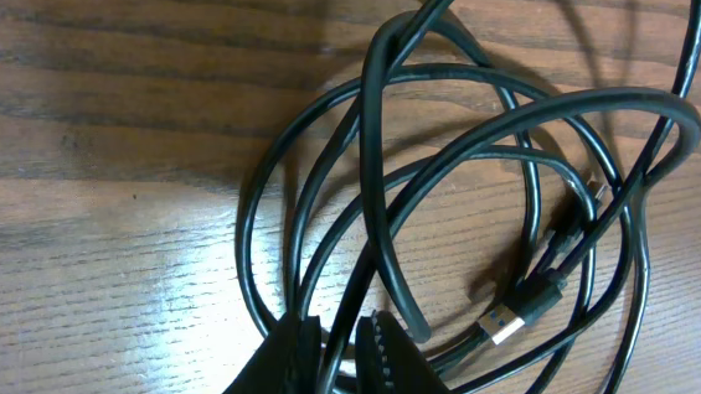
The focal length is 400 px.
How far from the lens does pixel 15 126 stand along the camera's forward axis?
97mm

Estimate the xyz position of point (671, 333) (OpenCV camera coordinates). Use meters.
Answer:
(0.175, 0.075, 0.224)

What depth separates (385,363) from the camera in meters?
0.071

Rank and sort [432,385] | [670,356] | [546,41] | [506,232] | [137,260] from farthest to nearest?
[670,356] > [506,232] > [546,41] > [137,260] > [432,385]

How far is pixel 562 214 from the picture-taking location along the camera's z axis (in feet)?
0.553

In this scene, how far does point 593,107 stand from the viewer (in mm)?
101

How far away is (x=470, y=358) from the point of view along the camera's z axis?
0.176 m

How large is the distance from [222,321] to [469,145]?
9.5cm

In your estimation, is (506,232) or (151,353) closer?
(151,353)

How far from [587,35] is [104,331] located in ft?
0.625

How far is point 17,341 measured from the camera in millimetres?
112

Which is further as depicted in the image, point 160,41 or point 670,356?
point 670,356

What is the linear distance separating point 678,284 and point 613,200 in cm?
9.1

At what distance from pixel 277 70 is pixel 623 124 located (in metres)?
0.141

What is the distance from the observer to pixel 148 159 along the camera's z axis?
0.359ft

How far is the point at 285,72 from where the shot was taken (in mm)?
115

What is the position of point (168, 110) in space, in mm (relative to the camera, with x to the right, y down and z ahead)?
(-50, -23, 108)

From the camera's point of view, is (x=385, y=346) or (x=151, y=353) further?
(x=151, y=353)

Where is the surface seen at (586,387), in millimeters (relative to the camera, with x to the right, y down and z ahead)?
(122, 99, 212)

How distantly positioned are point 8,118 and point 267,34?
0.068 metres

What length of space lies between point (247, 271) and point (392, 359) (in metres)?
0.069

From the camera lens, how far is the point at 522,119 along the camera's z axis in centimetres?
9.8

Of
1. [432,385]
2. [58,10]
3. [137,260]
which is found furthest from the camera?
[137,260]
